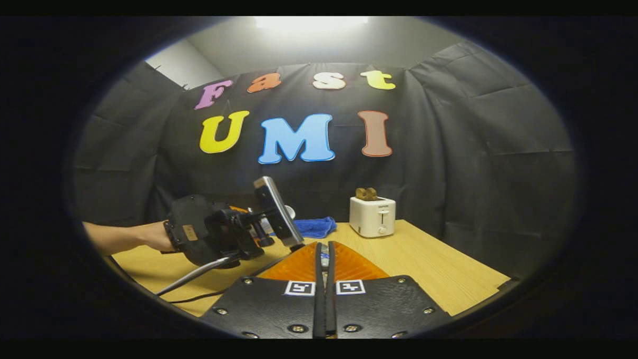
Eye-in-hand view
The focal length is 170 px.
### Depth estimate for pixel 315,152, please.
30.0 inches

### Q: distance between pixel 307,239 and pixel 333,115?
26.0 inches

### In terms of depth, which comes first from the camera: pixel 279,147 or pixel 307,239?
pixel 307,239

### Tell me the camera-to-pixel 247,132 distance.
31.7 inches

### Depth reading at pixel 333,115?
30.9 inches

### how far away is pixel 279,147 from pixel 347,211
18.8 inches

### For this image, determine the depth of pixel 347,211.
30.1 inches

